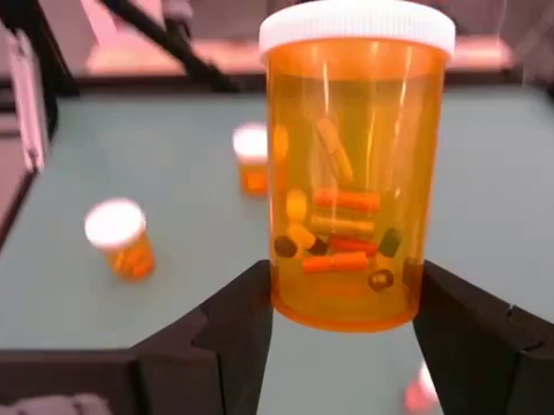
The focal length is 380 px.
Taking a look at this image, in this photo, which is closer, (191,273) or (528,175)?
(191,273)

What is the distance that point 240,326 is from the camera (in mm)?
70

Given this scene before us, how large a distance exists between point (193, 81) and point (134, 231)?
11.86 inches

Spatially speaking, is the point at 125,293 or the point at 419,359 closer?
the point at 419,359

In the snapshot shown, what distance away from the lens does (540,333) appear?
59mm

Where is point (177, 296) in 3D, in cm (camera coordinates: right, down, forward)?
(-8.9, 8.1, 34.2)

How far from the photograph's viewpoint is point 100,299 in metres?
0.339

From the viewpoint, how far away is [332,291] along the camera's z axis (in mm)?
86

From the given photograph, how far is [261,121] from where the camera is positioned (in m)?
0.506

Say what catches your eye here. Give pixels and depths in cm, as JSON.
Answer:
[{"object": "orange medicine bottle", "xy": [353, 197], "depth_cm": 8.2}]

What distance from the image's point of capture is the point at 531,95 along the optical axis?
0.567 m

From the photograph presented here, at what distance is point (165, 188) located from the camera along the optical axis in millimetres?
427

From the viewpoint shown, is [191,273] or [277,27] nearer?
[277,27]

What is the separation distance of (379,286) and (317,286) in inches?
0.56

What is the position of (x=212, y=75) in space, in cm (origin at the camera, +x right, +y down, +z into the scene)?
(-8.6, -18.0, 51.4)

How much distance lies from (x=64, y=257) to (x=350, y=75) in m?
0.370

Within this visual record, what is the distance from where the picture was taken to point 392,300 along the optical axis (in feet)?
0.283

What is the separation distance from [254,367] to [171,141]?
0.432 metres
